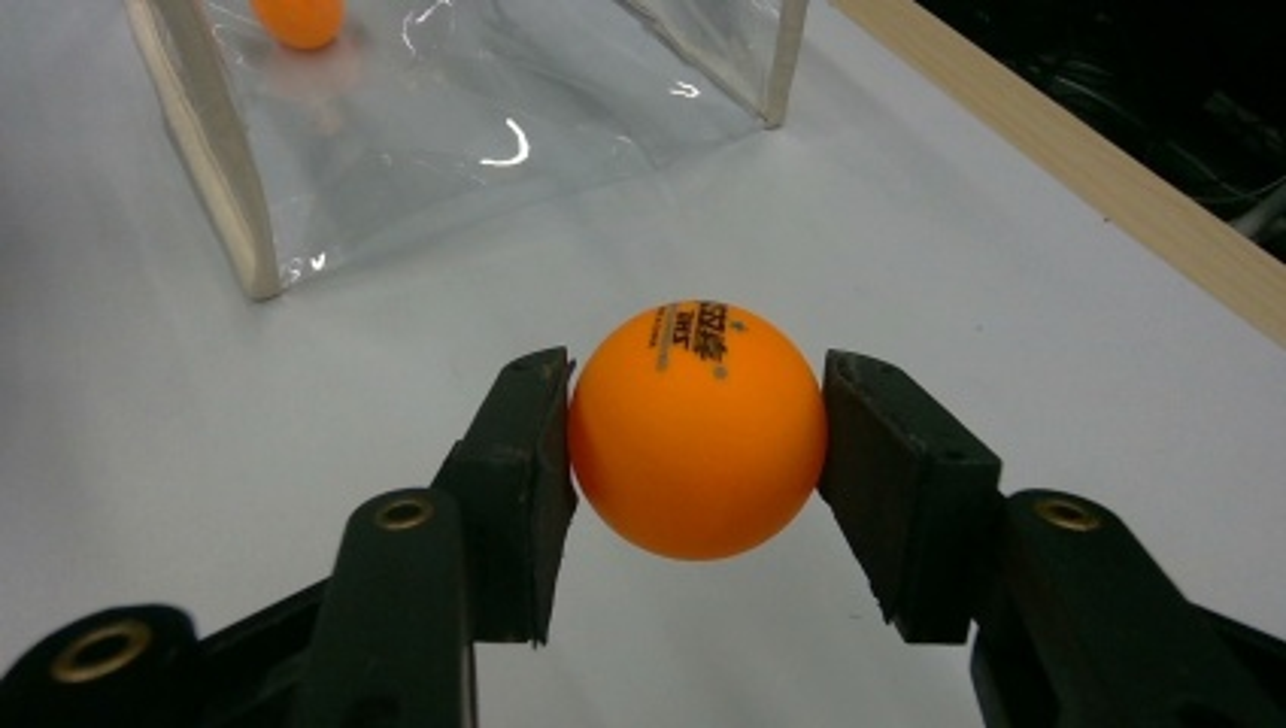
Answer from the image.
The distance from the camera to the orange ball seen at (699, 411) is 77 millimeters.
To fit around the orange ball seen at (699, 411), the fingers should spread 34 millimeters.
